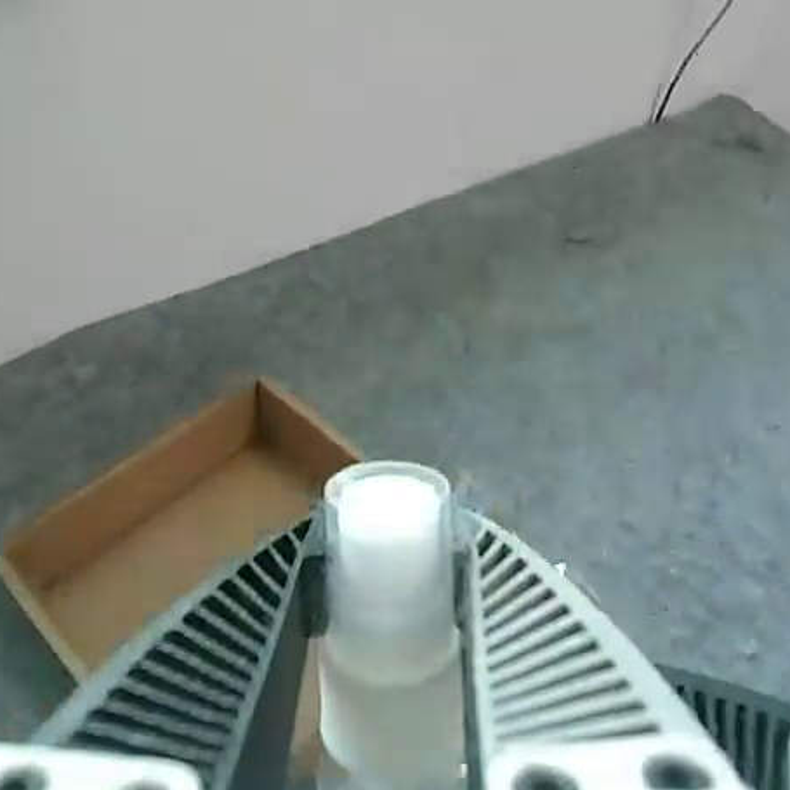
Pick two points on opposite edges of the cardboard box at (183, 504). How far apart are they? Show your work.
True size ≈ 15.4 cm
Edge pixels: (30, 619), (310, 411)
Size in the image = √((310 - 30)² + (619 - 411)²) = 349 px
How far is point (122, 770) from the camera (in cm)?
7.5
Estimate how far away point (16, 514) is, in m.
0.40
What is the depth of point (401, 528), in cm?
12.5
